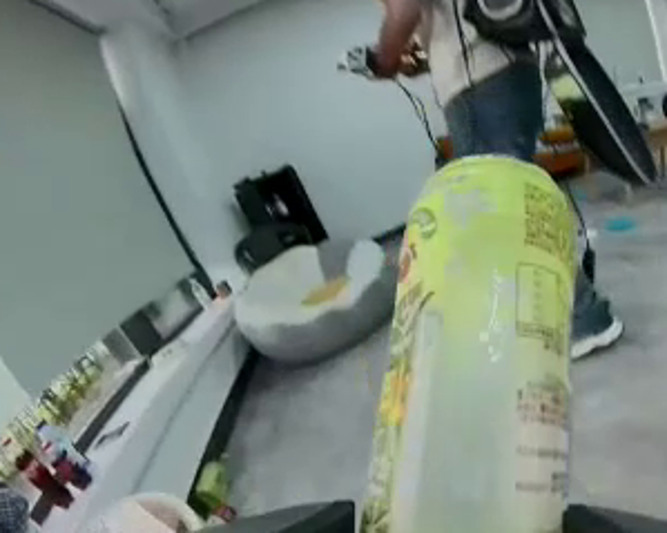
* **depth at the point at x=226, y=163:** 3494 millimetres
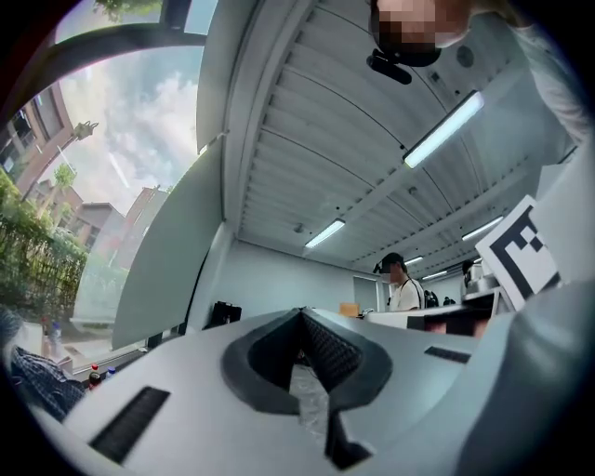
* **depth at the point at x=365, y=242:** 3465 millimetres
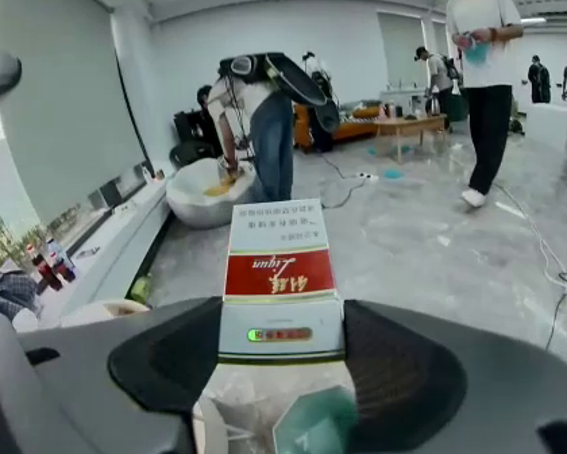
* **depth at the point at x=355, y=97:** 3360 millimetres
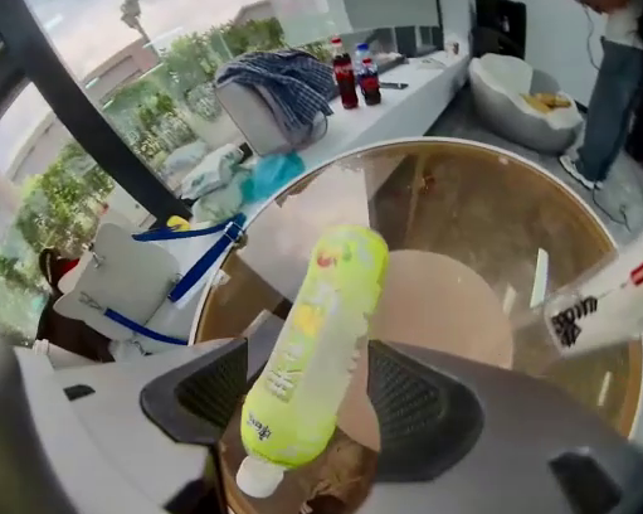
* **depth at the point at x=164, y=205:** 389 millimetres
